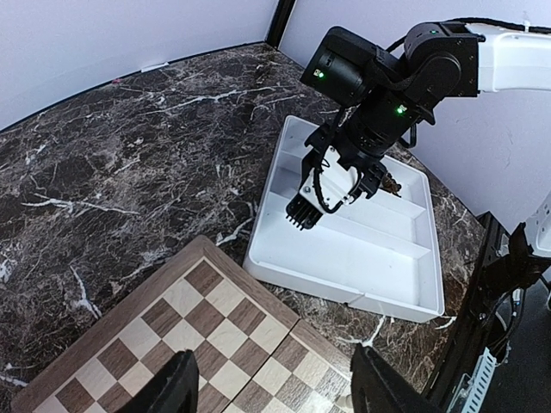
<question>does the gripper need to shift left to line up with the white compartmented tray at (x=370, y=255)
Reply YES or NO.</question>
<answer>NO.</answer>
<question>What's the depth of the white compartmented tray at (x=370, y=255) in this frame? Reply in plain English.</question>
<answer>Along the camera's viewing axis, the white compartmented tray at (x=370, y=255) is 39.7cm out.</answer>
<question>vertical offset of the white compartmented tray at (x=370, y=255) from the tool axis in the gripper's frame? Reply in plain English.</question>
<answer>The gripper's vertical error to the white compartmented tray at (x=370, y=255), expressed in its own frame, is 13.6cm down.</answer>
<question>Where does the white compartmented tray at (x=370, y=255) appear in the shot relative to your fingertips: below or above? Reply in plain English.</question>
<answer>In the shot, the white compartmented tray at (x=370, y=255) is above the fingertips.</answer>
